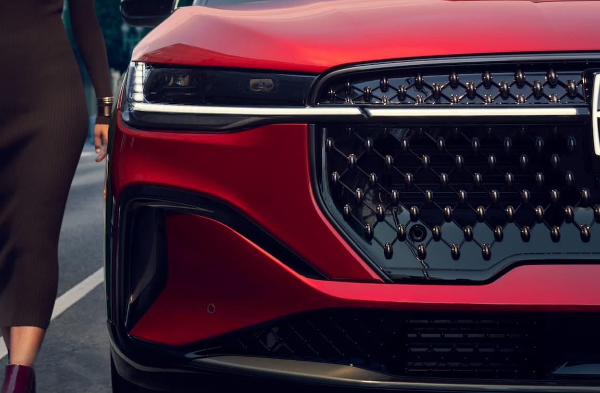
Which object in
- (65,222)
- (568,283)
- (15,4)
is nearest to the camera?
(568,283)

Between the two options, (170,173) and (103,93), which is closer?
(170,173)

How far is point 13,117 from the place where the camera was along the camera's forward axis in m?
3.51

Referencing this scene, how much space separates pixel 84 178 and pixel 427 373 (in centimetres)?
1782

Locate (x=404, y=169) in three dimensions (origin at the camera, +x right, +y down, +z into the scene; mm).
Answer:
(214, -56, 2268)

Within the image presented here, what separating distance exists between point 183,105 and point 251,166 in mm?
232

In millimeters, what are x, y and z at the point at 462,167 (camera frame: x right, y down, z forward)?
(331, -59, 2253)

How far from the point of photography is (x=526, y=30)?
7.57ft

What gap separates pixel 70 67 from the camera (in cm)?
358

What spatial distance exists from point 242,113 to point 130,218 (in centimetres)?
35

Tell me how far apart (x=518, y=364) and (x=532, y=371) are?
0.03 metres

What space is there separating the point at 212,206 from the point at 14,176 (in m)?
1.44

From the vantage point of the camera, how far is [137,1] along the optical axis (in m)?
3.66

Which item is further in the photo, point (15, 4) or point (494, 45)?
point (15, 4)

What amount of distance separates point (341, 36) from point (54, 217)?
5.06ft

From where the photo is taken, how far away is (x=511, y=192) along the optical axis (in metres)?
2.24

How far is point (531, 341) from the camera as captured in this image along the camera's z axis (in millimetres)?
2249

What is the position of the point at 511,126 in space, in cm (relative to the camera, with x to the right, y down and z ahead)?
(43, -14, 224)

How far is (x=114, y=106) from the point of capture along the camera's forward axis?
2.71 meters

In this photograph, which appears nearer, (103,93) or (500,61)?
(500,61)

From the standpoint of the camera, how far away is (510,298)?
85.9 inches

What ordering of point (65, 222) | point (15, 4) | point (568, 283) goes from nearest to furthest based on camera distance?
point (568, 283) → point (15, 4) → point (65, 222)

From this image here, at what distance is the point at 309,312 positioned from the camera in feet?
7.35
